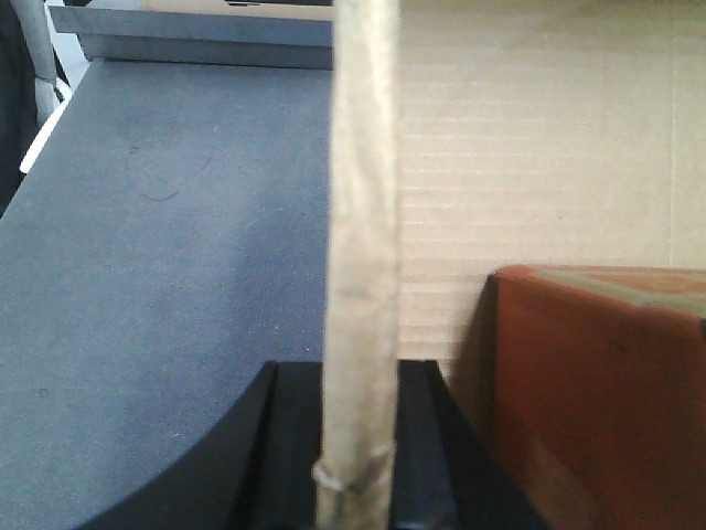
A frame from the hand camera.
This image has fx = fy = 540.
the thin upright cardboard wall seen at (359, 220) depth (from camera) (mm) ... 70
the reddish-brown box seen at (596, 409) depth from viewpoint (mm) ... 156
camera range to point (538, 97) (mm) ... 251
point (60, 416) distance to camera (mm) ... 481
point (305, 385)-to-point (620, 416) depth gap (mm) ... 49
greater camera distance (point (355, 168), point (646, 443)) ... point (646, 443)
